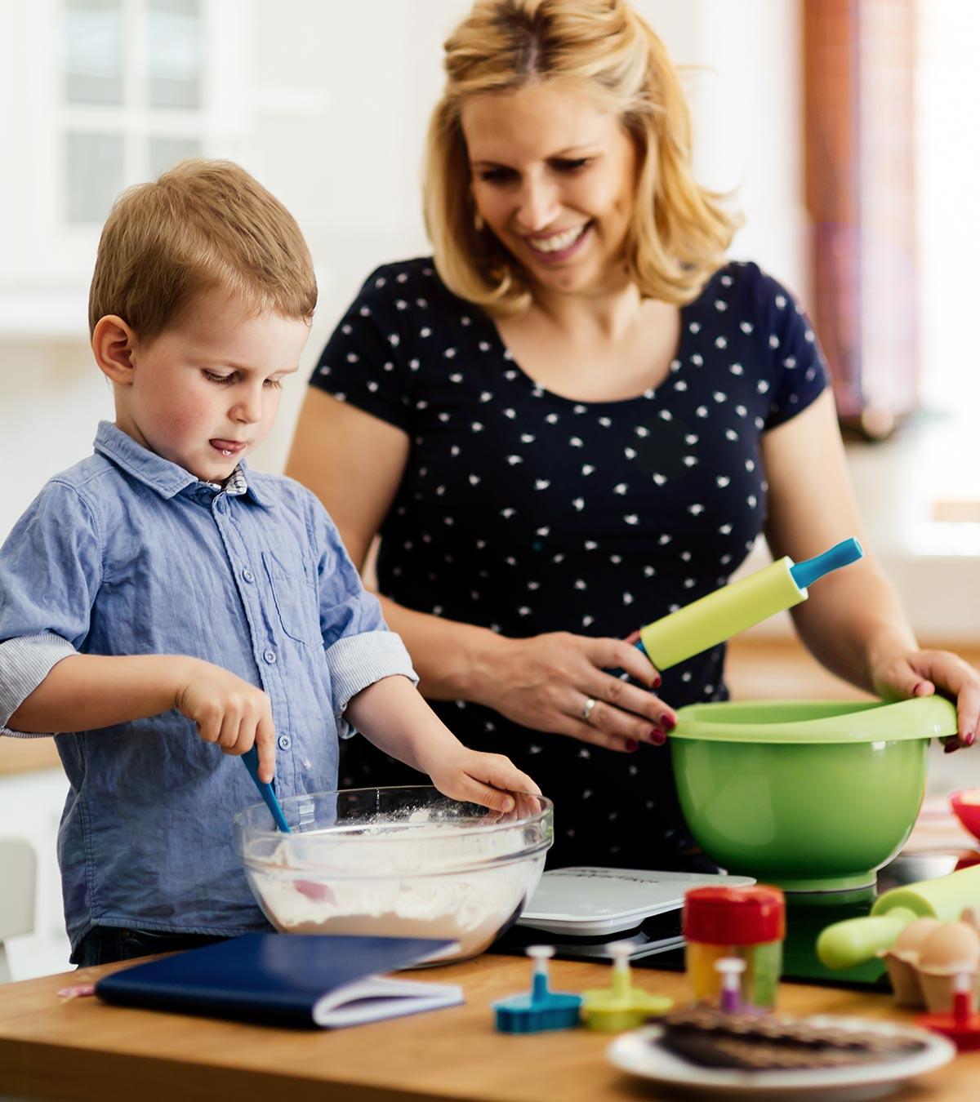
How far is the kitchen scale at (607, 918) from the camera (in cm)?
198.6
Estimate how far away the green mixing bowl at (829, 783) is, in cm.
210.8
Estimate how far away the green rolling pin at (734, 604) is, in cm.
217.7
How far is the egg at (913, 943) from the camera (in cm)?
175.7
